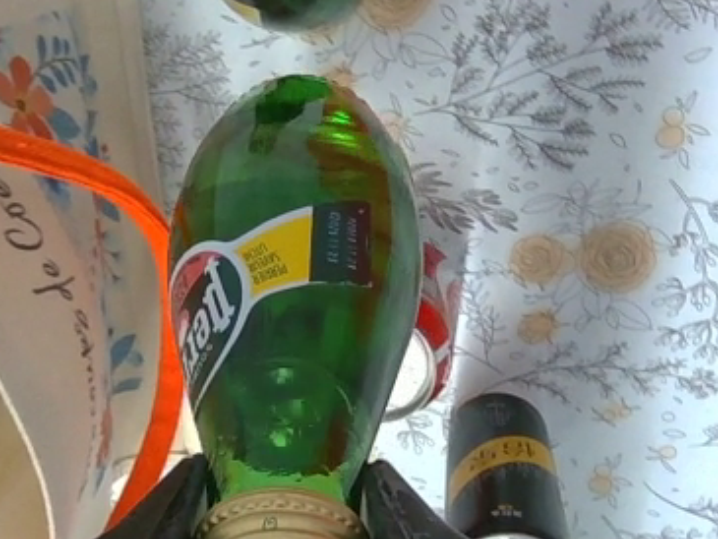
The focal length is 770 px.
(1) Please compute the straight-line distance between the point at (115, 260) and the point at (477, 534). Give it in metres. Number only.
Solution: 0.268
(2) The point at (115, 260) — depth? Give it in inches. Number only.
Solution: 18.2
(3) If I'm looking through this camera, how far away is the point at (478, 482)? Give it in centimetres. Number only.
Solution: 36.5
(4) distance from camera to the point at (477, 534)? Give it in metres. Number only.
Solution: 0.331
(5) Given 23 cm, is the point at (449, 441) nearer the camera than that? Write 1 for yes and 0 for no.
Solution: 0
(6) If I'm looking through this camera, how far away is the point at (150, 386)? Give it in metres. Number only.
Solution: 0.496
